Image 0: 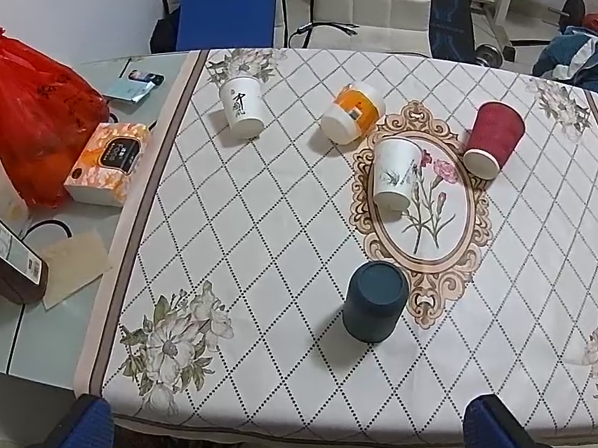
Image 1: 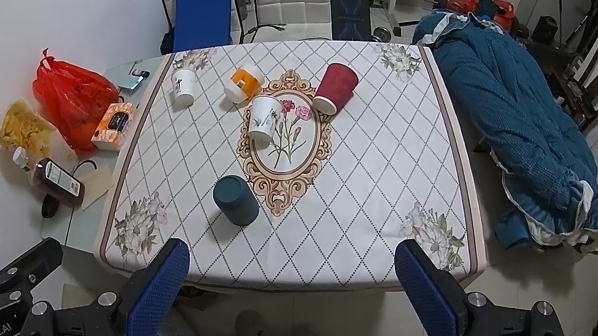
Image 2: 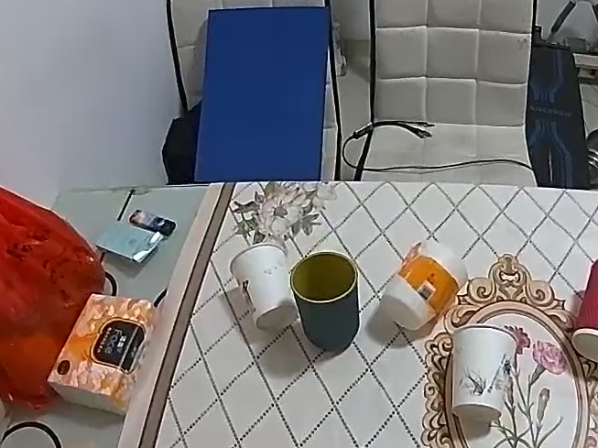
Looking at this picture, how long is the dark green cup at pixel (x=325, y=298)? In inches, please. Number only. 4.8
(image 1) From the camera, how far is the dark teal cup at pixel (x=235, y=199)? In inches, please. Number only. 17.8
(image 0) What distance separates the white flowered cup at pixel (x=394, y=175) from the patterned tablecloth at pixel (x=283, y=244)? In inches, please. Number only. 7.1
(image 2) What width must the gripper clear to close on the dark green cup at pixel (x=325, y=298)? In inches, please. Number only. 2.6
